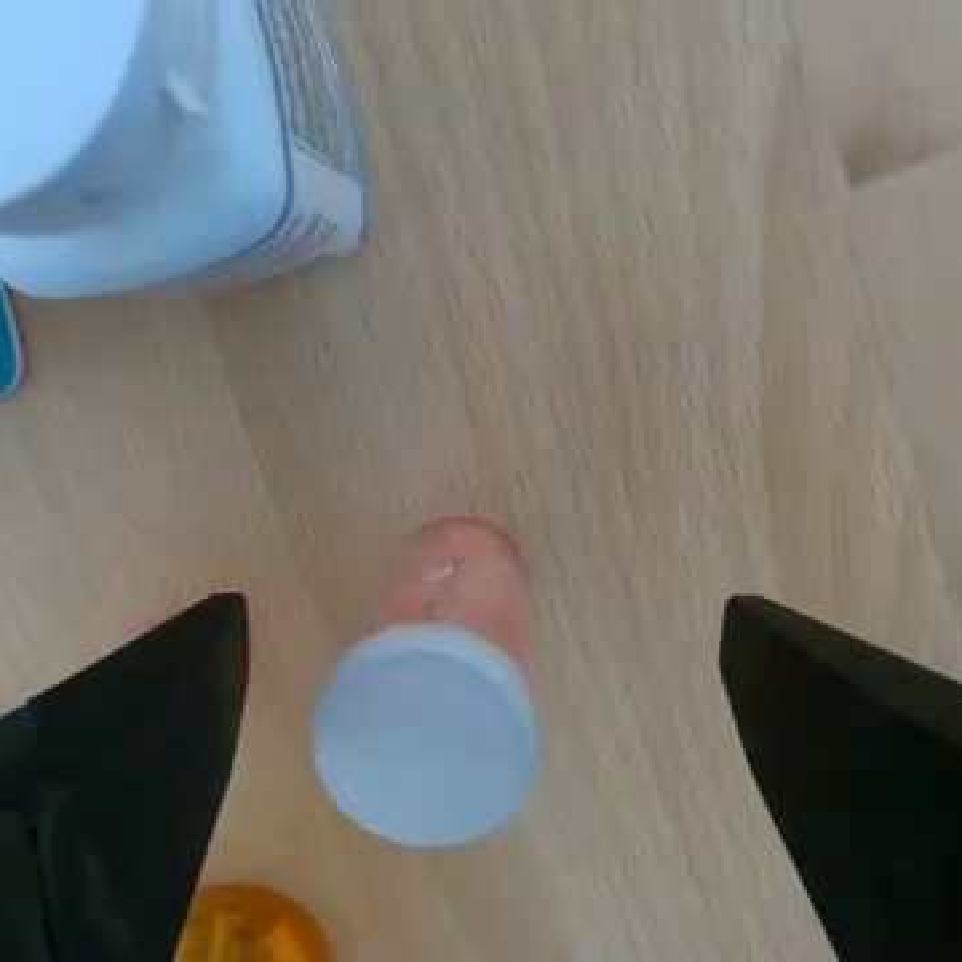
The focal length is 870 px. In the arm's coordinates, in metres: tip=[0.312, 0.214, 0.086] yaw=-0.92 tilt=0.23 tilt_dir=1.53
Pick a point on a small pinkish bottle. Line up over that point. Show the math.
Small pinkish bottle: pixel (426, 712)
Spot straight below the gripper: (500, 623)
Offset right in the picture: about -0.008 m
Offset up in the picture: about -0.007 m
Picture right, in the arm's axes = (cos(yaw), sin(yaw)) = (cos(-0.92), sin(-0.92)) = (0.606, -0.796)
Picture up, in the arm's axes = (-sin(yaw), cos(yaw)) = (0.796, 0.606)
Move = offset right * picture right + offset up * picture up = -0.008 * (0.606, -0.796) + (-0.007) * (0.796, 0.606) = (-0.010, 0.002) m
Goal = tip + move = (0.312, 0.214) + (-0.010, 0.002) = (0.302, 0.216) m
Distance to move = sqrt((-0.010)^2 + 0.002^2) = 0.010 m
Already lined up (within 0.02 m)? 0.010 < 0.02, so yes
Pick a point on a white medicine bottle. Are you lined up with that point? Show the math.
White medicine bottle: pixel (110, 132)
Spot straight below the gripper: (500, 623)
Offset right in the picture: about -0.029 m
Offset up in the picture: about 0.054 m
Picture right, in the arm's axes = (cos(yaw), sin(yaw)) = (cos(-0.92), sin(-0.92)) = (0.606, -0.796)
Picture up, in the arm's axes = (-sin(yaw), cos(yaw)) = (0.796, 0.606)
Move = offset right * picture right + offset up * picture up = -0.029 * (0.606, -0.796) + 0.054 * (0.796, 0.606) = (0.025, 0.056) m
Goal = tip + move = (0.312, 0.214) + (0.025, 0.056) = (0.337, 0.270) m
Distance to move = sqrt(0.025^2 + 0.056^2) = 0.061 m
Lined up (within 0.02 m)? 0.061 >= 0.02, so no
